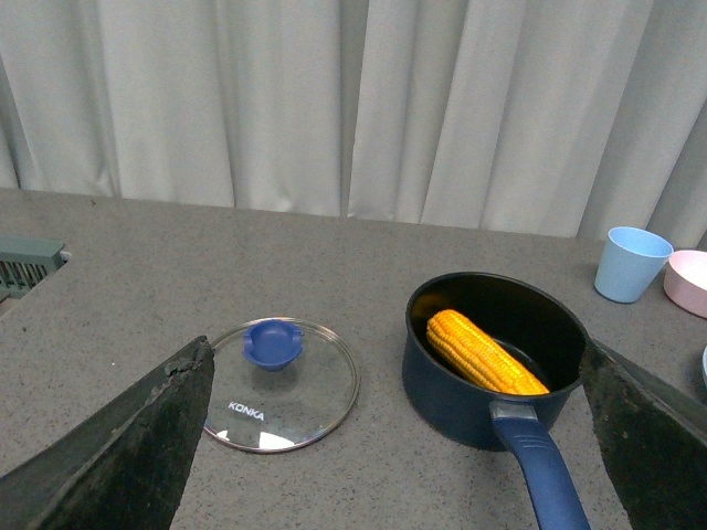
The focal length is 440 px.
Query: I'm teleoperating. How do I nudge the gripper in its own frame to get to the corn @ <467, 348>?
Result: right 3.9 inches, down 8.1 inches and forward 9.8 inches
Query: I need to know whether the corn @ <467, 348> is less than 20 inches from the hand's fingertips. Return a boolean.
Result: true
